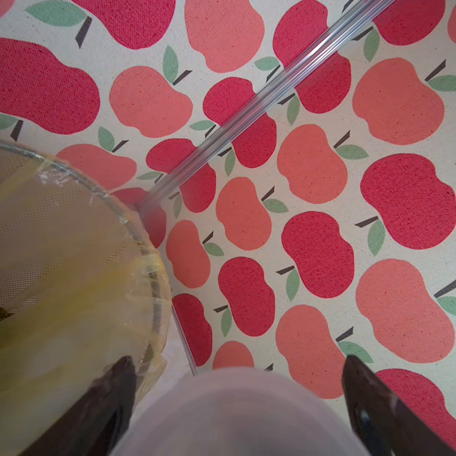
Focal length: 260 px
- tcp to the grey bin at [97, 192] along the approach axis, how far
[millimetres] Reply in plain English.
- Counting only the direction the gripper points, the grey bin at [97, 192] is ahead of the jaw tips by 201 mm.
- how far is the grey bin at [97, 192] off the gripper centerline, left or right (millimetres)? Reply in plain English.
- Measured sideways from the fingers, the position of the grey bin at [97, 192] is 156 mm left.
